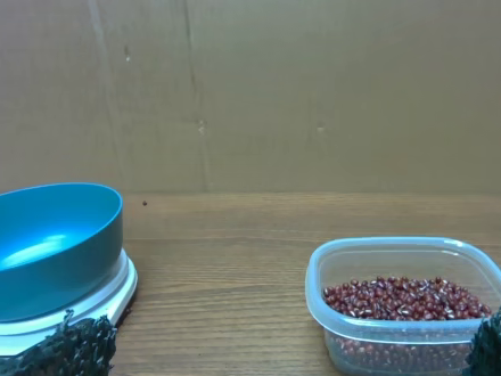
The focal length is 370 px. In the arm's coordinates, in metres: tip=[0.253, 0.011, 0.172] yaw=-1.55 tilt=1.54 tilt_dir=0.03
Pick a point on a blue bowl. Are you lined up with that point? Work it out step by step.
Blue bowl: at (29, 244)
Where the gripper would land, going straight down: below the image
Error right in the image ≈ -0.292 m
Error up in the image ≈ 0.261 m
Image right, in the arm's axes = (cos(yaw), sin(yaw)) = (cos(-1.55), sin(-1.55)) = (0.021, -1.000)
Image up, in the arm's axes = (-sin(yaw), cos(yaw)) = (1.000, 0.021)
Move = error right * image right + error up * image up = -0.292 * (0.021, -1.000) + 0.261 * (1.000, 0.021) = (0.255, 0.297) m
Goal = tip + move = (0.253, 0.011) + (0.255, 0.297) = (0.508, 0.308) m
Distance to move = sqrt(0.255^2 + 0.297^2) = 0.391 m
Lined up (within 0.02 m)? 0.391 >= 0.02, so no
